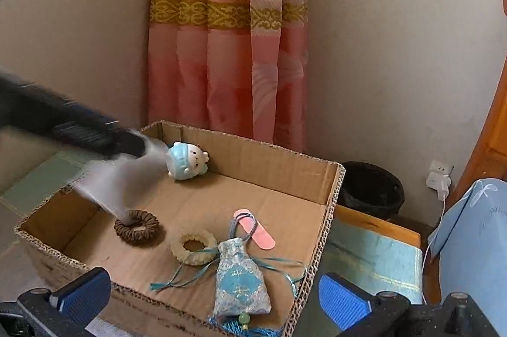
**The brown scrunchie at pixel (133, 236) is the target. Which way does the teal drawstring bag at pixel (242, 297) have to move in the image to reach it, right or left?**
left

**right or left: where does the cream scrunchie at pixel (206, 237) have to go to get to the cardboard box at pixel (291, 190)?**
right

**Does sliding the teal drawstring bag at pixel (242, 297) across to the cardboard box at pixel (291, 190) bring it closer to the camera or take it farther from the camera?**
farther

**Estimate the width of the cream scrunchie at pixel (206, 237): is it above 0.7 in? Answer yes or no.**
yes

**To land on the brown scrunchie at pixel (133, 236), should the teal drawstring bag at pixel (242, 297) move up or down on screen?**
up

